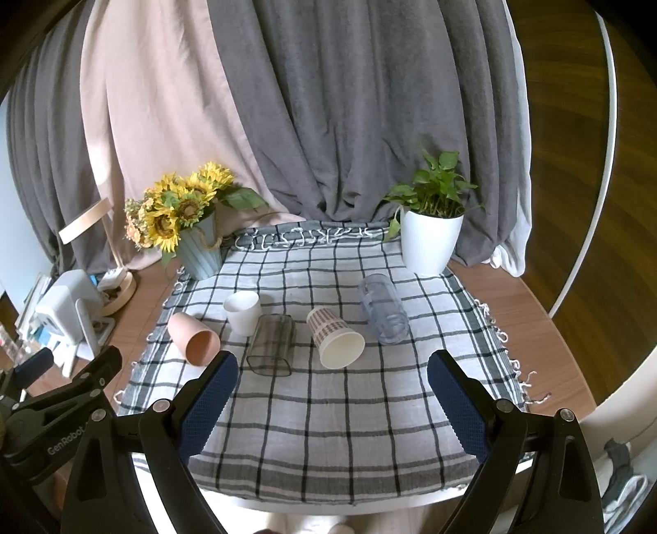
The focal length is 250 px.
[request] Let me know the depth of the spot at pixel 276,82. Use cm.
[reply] about 40.0 centimetres
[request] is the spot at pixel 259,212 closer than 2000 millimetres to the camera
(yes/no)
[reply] yes
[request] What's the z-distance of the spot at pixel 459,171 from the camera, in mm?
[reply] about 479 millimetres
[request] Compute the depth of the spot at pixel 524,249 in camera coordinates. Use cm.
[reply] about 48.8 centimetres
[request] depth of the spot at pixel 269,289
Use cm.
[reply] about 54.6 centimetres
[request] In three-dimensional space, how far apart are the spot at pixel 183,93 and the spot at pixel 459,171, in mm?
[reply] about 679 millimetres
